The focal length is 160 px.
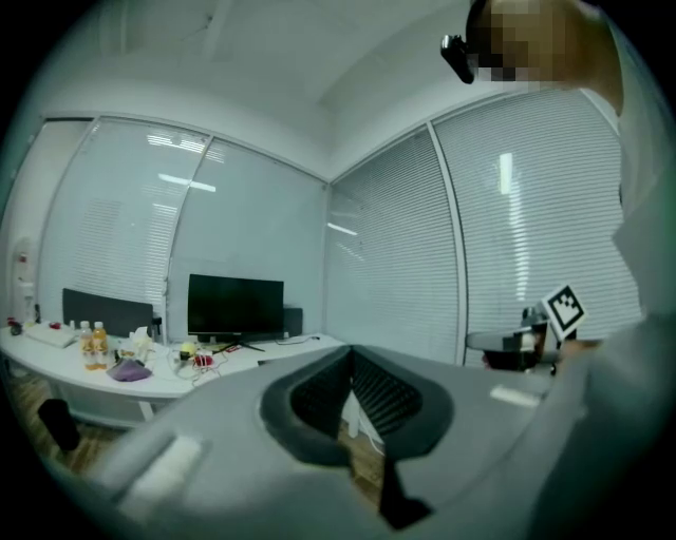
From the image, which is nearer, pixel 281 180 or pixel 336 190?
pixel 281 180

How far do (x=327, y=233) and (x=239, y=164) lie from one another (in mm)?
975

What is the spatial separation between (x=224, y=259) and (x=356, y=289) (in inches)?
37.55

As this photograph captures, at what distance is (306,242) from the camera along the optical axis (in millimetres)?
1383

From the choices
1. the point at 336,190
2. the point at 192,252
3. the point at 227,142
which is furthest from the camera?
the point at 336,190

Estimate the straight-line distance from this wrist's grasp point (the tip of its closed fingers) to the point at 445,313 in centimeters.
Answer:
80.6

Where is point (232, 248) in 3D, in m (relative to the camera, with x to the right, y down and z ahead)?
(-0.754, -0.144, 0.980)

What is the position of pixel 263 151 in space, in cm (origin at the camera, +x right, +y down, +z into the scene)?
(-66.3, -100.7, 109.7)

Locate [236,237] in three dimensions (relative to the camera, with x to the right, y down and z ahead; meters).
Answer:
(-0.742, -0.221, 0.995)

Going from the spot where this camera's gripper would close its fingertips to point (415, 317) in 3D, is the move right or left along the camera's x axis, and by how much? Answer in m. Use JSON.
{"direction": "right", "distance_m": 0.404}

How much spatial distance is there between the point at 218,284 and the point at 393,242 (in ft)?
3.591

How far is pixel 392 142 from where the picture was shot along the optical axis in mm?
1003

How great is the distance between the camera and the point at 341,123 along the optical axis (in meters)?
1.510

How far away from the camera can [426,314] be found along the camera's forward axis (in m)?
0.777

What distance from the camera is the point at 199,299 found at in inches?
27.99

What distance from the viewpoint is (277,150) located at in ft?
3.898

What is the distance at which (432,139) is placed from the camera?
2.521 feet

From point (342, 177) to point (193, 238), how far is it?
1.342m

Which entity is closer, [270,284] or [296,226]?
[270,284]

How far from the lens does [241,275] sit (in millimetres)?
1011

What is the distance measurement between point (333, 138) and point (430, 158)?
1350mm

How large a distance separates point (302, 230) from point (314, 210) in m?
0.251

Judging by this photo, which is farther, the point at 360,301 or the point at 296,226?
the point at 296,226

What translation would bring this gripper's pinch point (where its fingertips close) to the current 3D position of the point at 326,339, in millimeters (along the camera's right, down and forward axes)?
(-122, 504, 1089)

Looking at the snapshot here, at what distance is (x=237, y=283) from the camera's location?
86.3 cm

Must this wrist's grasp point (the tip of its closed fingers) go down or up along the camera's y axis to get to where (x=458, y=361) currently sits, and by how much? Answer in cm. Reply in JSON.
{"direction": "down", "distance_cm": 38.6}

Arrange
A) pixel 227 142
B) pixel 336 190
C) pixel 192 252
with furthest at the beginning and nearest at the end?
pixel 336 190
pixel 227 142
pixel 192 252
